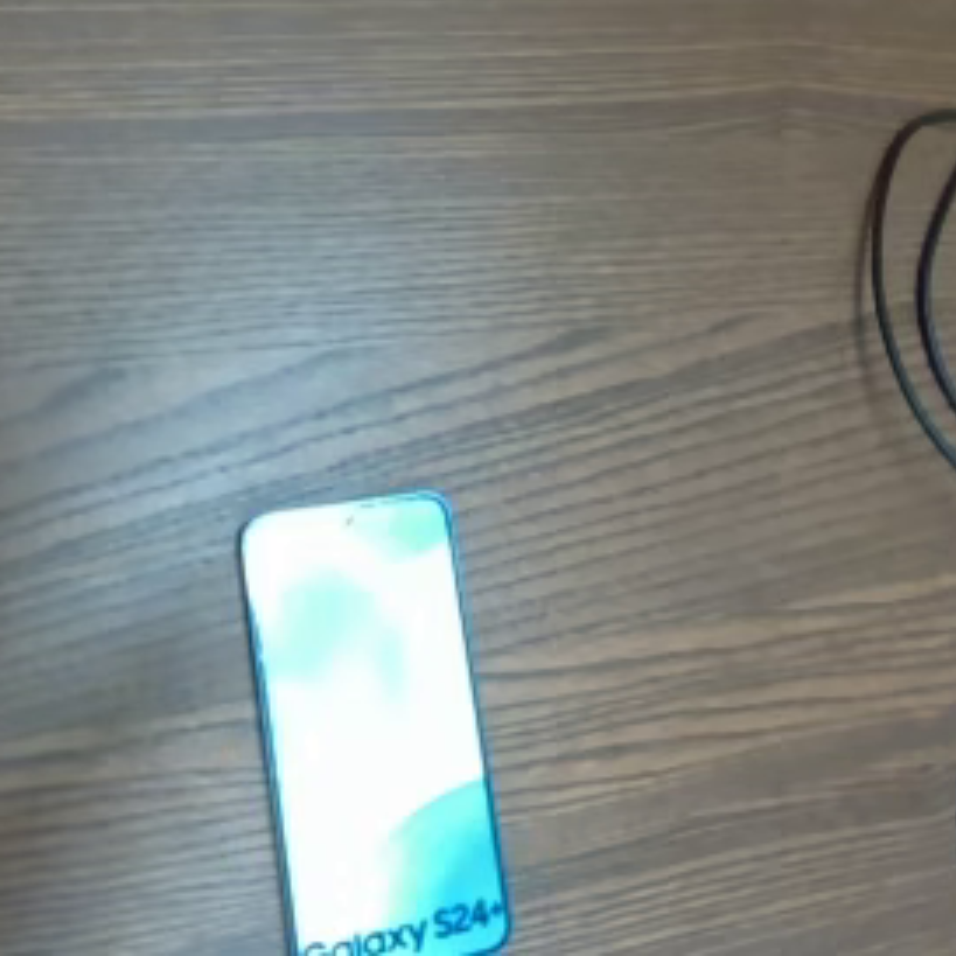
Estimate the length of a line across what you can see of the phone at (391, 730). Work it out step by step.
Physical span ≈ 7.3 cm
Edge pixels: (268, 747), (477, 719)
Span in pixels = sqrt((477 - 268)^2 + (747 - 719)^2) = 211 px
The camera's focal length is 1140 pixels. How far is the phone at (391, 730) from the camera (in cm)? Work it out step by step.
Depth = focal length * physical span / span in pixels = 1140 * 7.3 / 211 = 39.4 cm
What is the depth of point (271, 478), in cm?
40.7
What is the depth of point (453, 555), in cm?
41.6
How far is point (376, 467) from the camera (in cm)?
41.9
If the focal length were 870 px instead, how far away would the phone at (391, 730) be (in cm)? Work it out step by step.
Depth = focal length * physical span / span in pixels = 870 * 7.3 / 211 = 30.1 cm
